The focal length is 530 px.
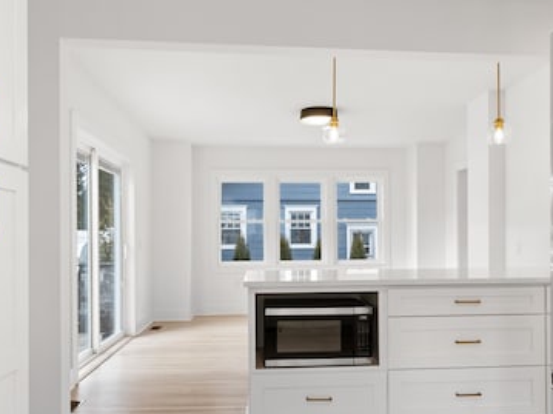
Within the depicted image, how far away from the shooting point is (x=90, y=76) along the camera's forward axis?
188 inches

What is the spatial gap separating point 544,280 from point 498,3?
5.57ft

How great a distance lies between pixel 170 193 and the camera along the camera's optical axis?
25.2ft

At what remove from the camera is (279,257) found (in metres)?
8.19

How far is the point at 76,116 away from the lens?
14.0 ft

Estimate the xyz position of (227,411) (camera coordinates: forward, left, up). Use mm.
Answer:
(3473, 330, -1382)

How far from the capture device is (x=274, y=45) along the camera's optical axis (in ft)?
10.3

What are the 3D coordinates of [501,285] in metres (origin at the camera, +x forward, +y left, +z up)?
(3.04, -1.33, -0.47)

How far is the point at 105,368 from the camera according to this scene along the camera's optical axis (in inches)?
188

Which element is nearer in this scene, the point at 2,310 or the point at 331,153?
the point at 2,310

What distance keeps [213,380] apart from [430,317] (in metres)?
2.06

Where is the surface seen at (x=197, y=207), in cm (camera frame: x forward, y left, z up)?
(804, 117, -2)

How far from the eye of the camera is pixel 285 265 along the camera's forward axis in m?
8.05

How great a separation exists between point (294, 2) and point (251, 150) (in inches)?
198

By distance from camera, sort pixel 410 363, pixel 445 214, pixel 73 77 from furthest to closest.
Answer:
pixel 445 214 > pixel 73 77 > pixel 410 363

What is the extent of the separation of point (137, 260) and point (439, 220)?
14.1 ft

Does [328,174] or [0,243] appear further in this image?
[328,174]

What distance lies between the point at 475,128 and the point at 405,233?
302 cm

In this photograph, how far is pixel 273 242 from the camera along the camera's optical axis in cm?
820

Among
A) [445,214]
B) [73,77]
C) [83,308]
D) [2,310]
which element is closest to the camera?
[2,310]

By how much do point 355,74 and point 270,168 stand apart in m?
3.57

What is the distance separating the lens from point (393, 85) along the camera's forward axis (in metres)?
5.09

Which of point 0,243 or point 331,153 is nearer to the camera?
point 0,243
